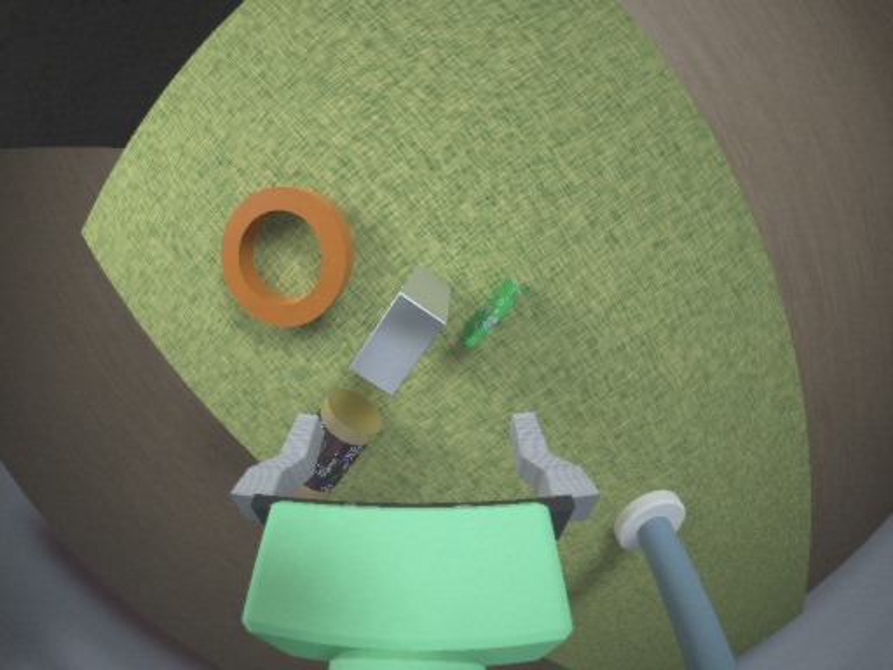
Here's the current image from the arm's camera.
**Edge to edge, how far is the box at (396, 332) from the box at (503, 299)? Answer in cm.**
2.7 cm

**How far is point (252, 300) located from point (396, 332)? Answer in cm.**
15.4 cm

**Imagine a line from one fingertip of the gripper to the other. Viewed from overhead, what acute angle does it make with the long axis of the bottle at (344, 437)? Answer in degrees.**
54 degrees

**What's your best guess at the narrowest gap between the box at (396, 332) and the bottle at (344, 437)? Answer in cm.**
7.1 cm

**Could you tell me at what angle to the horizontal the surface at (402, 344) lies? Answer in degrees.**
0 degrees

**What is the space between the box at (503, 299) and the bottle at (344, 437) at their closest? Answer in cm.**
10.9 cm

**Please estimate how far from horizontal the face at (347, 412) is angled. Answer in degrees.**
90 degrees

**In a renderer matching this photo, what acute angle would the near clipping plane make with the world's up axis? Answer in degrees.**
70 degrees

